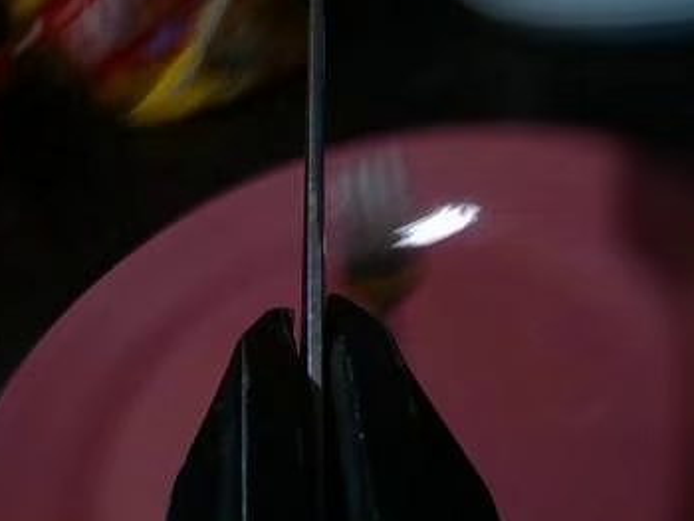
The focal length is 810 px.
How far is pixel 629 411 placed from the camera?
0.188 meters

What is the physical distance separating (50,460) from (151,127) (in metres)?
0.263

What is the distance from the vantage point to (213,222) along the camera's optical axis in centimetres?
27.5

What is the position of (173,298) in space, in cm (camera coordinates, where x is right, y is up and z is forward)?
(-5.8, -1.2, 26.3)

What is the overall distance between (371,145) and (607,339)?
10.6cm

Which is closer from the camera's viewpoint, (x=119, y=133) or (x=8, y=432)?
(x=8, y=432)

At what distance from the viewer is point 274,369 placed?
8.8cm

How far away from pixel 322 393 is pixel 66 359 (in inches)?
7.30

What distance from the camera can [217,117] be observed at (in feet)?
1.414

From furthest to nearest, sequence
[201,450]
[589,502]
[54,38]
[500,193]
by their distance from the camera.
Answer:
[54,38]
[500,193]
[589,502]
[201,450]

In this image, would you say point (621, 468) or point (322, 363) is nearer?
point (322, 363)

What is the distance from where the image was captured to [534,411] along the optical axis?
0.643 feet

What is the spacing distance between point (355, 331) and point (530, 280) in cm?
14.3

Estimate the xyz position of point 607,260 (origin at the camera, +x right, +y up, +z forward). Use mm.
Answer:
(68, 1, 222)

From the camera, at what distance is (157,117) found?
44.4 centimetres

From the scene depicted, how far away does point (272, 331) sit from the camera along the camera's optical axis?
0.097 meters

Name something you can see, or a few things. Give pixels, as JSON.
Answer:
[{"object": "spoon", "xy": [316, 44]}]

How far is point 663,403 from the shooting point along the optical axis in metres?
0.187
